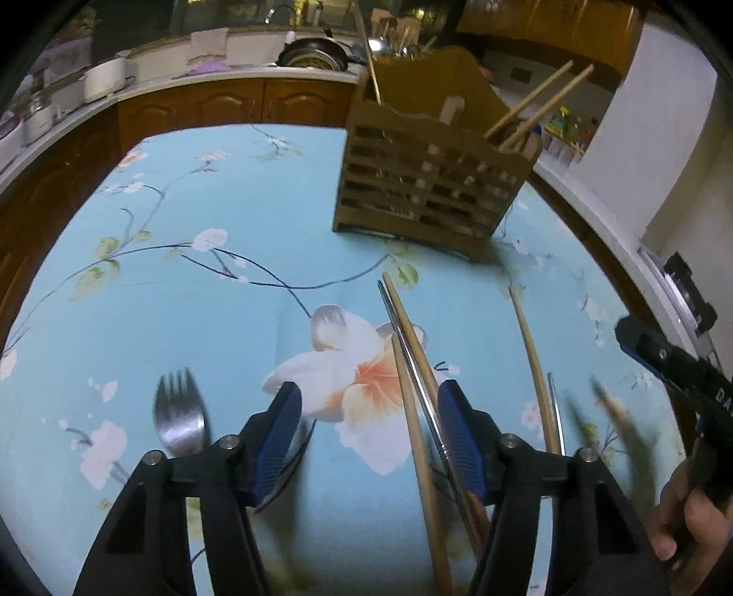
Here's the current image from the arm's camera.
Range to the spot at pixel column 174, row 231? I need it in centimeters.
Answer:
22.5 centimeters
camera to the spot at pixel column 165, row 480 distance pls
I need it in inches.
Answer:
2.1 inches
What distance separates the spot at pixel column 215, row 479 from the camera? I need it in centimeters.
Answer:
5.6 centimeters
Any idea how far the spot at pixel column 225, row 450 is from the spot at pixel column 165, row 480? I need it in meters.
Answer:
0.021 meters
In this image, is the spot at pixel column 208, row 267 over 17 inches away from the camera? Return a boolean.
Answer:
False
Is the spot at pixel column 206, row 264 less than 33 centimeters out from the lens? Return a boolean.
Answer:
True
